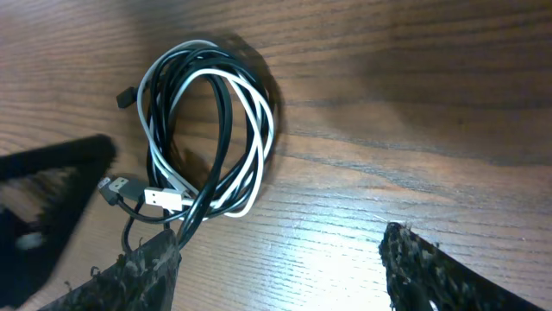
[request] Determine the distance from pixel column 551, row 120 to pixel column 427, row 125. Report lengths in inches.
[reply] About 1.9 in apart.
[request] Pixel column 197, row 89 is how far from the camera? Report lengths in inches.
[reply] It's 8.2 in away.
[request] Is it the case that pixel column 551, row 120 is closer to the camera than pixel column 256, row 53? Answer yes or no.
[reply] Yes
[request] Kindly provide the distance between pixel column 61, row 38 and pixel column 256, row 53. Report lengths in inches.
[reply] 9.1 in
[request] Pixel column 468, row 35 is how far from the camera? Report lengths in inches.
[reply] I'd estimate 5.2 in.
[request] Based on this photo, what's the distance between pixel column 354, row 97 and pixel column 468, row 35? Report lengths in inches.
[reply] About 2.3 in.
